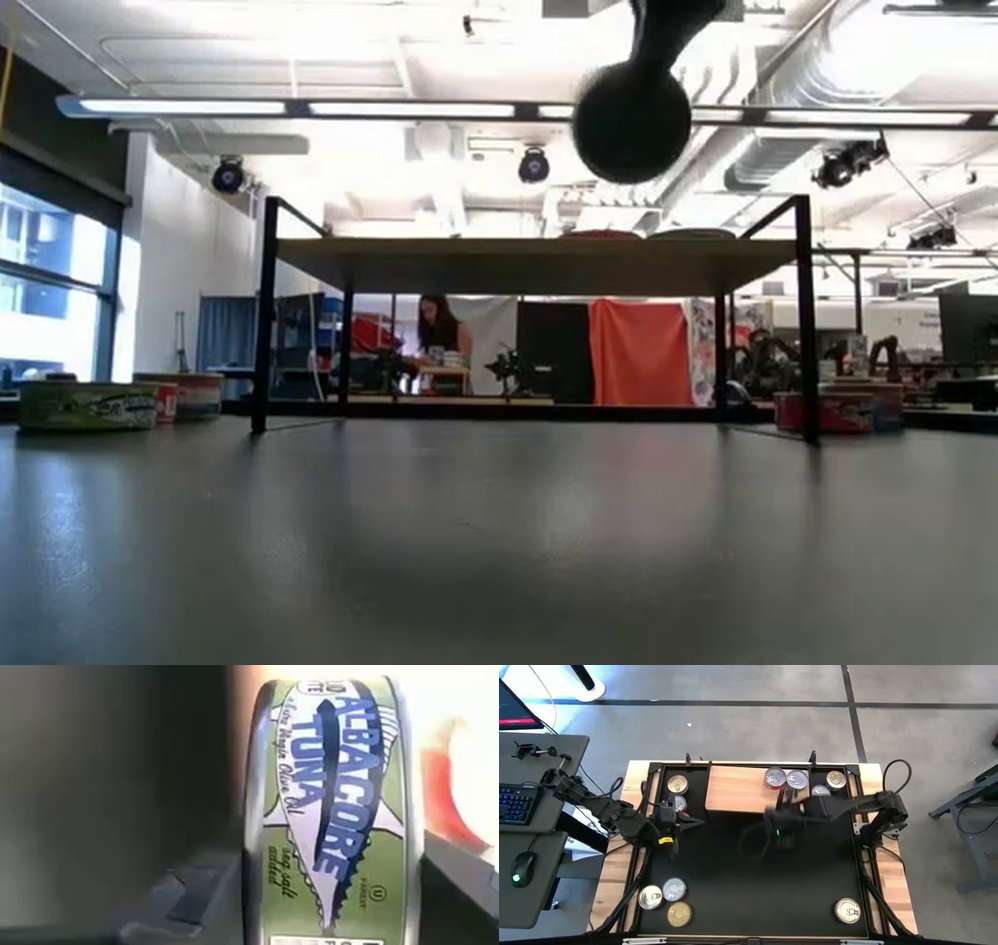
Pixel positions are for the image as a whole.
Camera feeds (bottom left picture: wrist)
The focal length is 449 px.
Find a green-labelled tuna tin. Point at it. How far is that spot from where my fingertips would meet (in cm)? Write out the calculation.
Where the fingertips would meet: at (326, 833), depth ≈ 10.9 cm
Green-labelled tuna tin: at (332, 893), depth ≈ 7.9 cm
Ahead = object depth - fingertip depth = 7.9 - 10.9 = -3.0 cm
Right of the fingertips ≈ -0.2 cm
Down from the fingertips ≈ 0.5 cm
Total distance = √(ahead² + right² + down²) = √((-3.0)² + (-0.2)² + 0.5²) = 3.0 cm
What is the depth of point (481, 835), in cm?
23.6
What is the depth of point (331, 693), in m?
0.093
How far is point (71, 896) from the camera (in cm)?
30.1
